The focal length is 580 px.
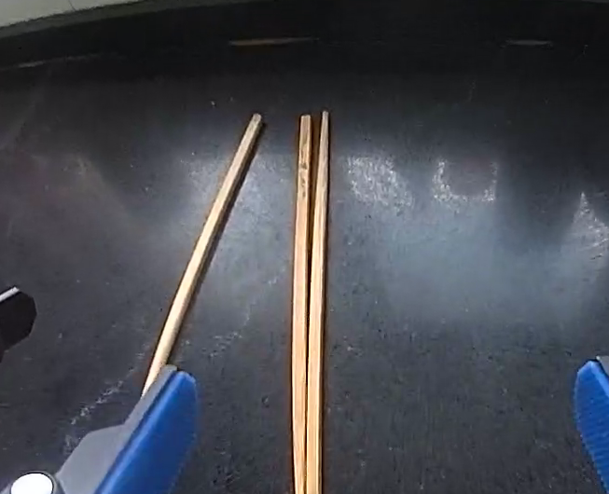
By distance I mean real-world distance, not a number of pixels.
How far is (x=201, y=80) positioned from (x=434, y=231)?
21.8 centimetres

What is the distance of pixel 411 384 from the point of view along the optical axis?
0.274 m

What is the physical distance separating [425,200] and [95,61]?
327mm

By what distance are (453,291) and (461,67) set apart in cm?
16.2

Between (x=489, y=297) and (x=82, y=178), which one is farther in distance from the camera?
(x=82, y=178)

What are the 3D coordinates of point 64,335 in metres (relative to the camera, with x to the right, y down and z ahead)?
(-0.154, 0.056, 0.340)

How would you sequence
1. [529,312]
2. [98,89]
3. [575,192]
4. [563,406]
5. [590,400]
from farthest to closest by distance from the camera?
[98,89] > [575,192] > [529,312] > [563,406] > [590,400]

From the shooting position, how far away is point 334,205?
0.334 meters

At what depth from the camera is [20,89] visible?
486 millimetres

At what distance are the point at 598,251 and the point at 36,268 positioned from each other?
358 millimetres

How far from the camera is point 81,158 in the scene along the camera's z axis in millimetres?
411

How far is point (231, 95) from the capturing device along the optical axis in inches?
15.74

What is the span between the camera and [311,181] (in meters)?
0.343

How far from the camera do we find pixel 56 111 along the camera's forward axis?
451 millimetres

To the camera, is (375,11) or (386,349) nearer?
(386,349)

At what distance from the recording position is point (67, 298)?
0.353 meters

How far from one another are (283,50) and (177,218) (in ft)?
0.498

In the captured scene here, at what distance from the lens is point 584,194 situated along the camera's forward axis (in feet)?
0.972

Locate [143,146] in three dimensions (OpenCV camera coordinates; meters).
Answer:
(-0.118, -0.071, 0.398)

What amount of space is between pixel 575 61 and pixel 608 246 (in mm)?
144

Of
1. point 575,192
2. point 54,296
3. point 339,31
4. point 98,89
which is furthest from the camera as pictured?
point 98,89

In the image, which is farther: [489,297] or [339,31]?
[339,31]

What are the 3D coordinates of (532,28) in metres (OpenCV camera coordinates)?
(0.153, -0.150, 0.348)
